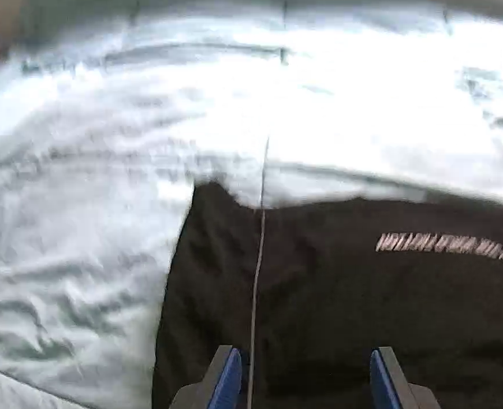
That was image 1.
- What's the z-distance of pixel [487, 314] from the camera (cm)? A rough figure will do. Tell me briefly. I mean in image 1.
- Roughly 25 cm.
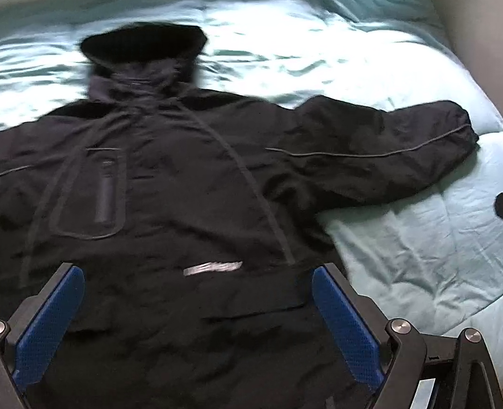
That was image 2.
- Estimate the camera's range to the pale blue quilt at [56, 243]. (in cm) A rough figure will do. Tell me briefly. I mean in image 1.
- 42 cm, roughly.
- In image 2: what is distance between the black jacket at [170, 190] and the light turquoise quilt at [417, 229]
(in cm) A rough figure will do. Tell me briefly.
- Around 44 cm.
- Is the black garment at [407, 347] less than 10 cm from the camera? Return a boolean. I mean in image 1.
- false
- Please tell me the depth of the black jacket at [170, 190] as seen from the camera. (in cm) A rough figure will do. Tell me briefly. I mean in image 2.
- About 42 cm from the camera.
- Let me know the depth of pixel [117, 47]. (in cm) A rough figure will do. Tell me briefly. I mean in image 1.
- Looks like 72 cm.
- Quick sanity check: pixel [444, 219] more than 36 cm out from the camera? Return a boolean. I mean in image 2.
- true
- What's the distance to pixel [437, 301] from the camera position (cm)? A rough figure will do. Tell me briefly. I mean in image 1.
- That's 27 cm.
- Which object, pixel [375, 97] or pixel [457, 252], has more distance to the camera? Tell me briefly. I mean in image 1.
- I'd go with pixel [375, 97].
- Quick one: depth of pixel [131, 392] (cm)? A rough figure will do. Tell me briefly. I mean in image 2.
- It's about 26 cm away.
